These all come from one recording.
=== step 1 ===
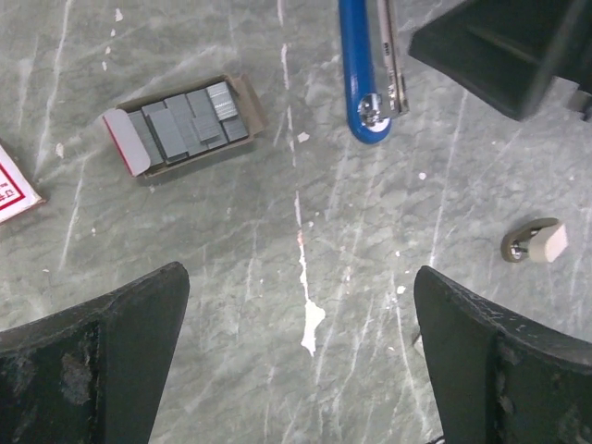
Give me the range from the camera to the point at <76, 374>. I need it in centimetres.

8.2

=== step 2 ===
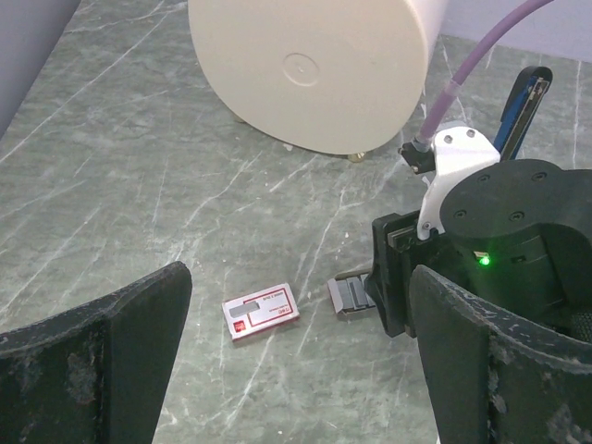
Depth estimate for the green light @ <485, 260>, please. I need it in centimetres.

17.5

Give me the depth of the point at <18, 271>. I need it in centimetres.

40.1

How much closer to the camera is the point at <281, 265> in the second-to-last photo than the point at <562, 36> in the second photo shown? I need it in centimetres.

33.8

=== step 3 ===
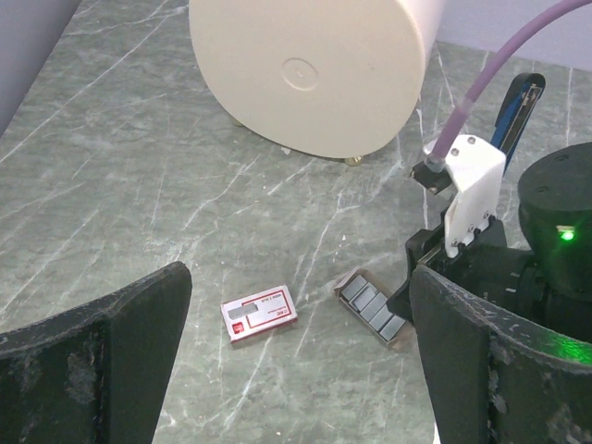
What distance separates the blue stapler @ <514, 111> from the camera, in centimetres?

41.9

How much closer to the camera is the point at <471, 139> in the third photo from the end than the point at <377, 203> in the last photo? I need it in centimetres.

12.9

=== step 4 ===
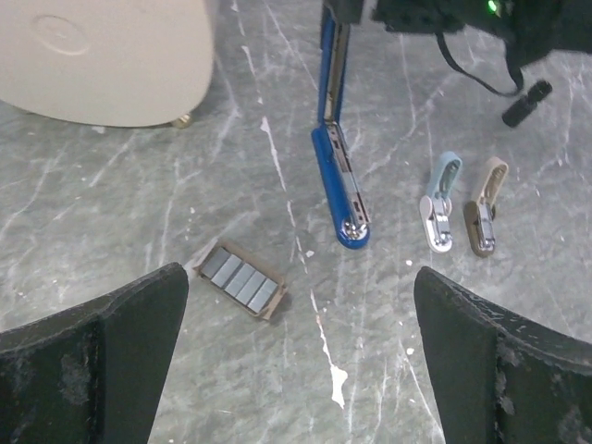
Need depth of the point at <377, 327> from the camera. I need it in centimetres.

40.2

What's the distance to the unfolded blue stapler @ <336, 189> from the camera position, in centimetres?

44.3

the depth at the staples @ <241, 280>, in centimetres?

39.0

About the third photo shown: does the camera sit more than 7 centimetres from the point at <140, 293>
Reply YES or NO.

YES.

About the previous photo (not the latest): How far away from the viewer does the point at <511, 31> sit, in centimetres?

61.0

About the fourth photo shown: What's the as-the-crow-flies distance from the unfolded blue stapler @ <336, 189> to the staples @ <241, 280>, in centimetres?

14.4

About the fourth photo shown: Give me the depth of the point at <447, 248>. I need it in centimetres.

44.6

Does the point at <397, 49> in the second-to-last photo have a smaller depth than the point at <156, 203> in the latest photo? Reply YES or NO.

YES.

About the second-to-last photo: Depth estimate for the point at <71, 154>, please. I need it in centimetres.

46.9

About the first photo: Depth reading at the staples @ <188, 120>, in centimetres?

23.7

